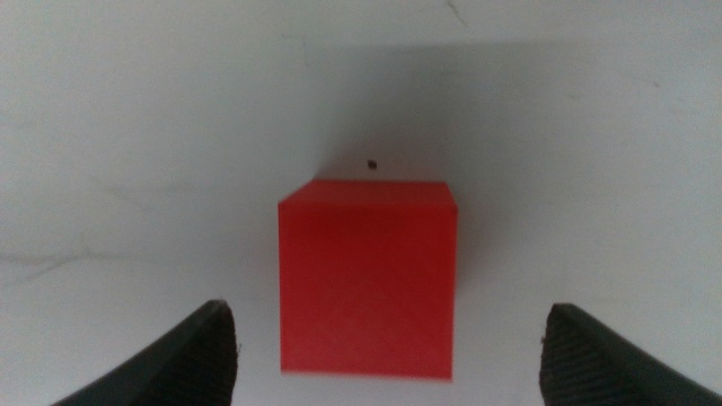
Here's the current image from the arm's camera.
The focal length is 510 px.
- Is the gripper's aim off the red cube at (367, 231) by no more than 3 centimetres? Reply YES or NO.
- YES
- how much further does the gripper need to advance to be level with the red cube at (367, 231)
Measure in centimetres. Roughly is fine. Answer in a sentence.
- Depth-wise, along the approach, the red cube at (367, 231) lies in front of the fingers by 3 centimetres.
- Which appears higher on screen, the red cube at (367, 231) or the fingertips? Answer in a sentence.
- The red cube at (367, 231) is higher in the photo.
